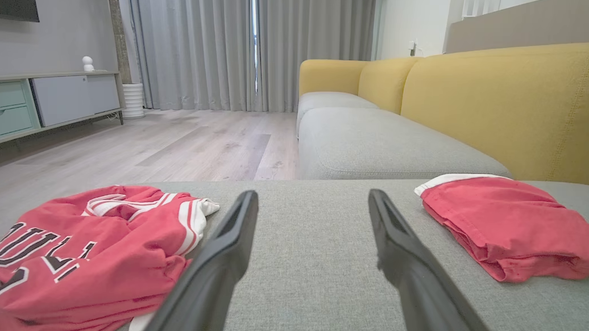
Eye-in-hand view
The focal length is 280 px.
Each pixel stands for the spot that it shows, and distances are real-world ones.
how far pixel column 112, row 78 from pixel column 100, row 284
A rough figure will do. Straight line: 3.0 m.
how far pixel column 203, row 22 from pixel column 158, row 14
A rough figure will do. Straight line: 0.5 m.
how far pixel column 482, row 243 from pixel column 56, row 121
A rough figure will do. Straight line: 2.5 m.
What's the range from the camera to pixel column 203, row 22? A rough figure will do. The depth is 3.5 m.
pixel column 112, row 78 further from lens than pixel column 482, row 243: Yep.
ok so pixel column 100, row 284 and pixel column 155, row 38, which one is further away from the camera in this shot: Farther: pixel column 155, row 38
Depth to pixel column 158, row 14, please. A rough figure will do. Approximately 3.5 m.
